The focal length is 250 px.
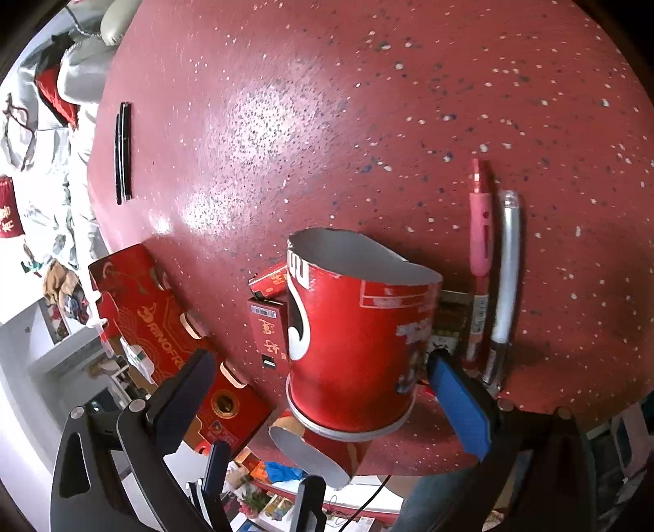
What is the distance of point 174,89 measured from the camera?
0.145 m

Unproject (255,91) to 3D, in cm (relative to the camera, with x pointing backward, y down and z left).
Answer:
(-13.5, -13.2, 4.8)

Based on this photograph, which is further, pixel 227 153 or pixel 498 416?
pixel 227 153

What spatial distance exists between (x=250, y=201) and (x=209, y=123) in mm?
77

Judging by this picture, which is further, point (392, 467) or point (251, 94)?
point (392, 467)

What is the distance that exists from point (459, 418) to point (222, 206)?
0.201m

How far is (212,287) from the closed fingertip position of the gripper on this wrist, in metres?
0.130

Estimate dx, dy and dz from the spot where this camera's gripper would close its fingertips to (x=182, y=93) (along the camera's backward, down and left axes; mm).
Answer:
(-17, -198, 125)

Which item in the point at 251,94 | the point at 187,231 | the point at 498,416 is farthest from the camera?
the point at 187,231

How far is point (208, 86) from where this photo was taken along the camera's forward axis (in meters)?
0.141

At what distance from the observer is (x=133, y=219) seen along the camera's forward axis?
0.659ft

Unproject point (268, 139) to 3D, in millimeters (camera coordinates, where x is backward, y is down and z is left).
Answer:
(-147, -94, 37)

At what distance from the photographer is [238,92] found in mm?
139

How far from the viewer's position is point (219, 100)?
14.5 cm

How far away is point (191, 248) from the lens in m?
0.197

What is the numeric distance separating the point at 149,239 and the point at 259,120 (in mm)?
160

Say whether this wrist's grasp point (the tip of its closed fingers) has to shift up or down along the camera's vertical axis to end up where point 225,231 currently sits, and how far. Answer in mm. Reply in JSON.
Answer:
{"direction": "up", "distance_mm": 74}

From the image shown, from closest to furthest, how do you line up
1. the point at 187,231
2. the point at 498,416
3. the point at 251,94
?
1. the point at 498,416
2. the point at 251,94
3. the point at 187,231

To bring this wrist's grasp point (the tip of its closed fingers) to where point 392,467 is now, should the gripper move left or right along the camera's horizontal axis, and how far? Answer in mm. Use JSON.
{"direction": "right", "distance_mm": 81}

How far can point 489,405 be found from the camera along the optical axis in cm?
6.7

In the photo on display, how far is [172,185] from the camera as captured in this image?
17.9 cm

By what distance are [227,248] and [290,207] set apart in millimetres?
66

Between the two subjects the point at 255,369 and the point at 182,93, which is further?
the point at 255,369

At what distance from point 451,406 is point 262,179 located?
0.174 m

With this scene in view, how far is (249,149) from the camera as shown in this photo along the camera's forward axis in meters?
0.156

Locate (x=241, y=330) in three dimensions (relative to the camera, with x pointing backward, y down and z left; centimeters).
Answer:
(-21.7, 4.6, 7.6)

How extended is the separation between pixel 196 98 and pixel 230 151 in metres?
0.067
